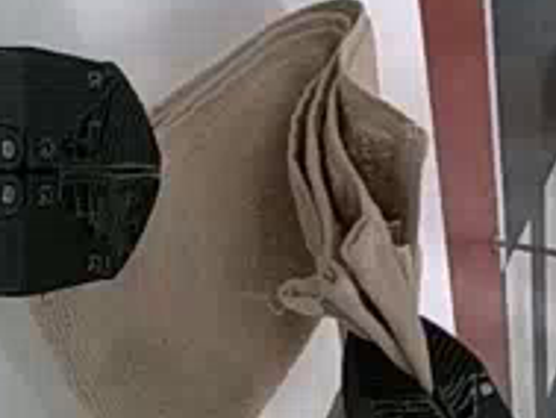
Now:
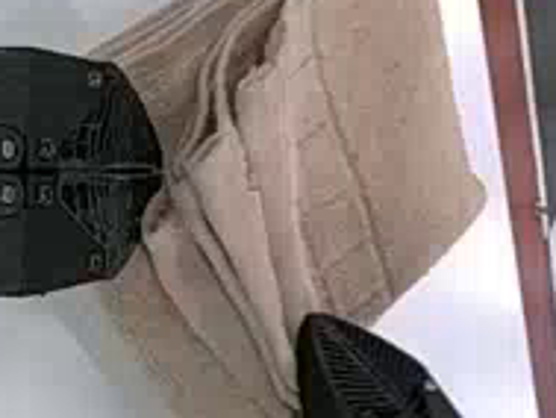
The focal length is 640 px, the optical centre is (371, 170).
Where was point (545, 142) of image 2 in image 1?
[507, 178]
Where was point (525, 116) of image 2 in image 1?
[489, 151]
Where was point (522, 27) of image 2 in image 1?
[491, 65]
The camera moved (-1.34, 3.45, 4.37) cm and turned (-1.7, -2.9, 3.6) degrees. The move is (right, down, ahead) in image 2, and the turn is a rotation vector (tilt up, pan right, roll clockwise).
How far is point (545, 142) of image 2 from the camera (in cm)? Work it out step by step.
Match in image 1: (507, 178)
Lens distortion: small
Without the rotation = (507, 178) rotated by (1.7, 2.9, -3.6) degrees = (541, 149)
Parallax in y = 149 - 142 = 7 px, too small to triangulate
Depth ≈ 379.9 cm
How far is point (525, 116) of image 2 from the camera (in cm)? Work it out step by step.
Match in image 1: (489, 151)
Lens distortion: small
Without the rotation = (489, 151) rotated by (1.7, 2.9, -3.6) degrees = (521, 123)
Parallax in y = 123 - 116 = 7 px, too small to triangulate
Depth ≈ 345.1 cm
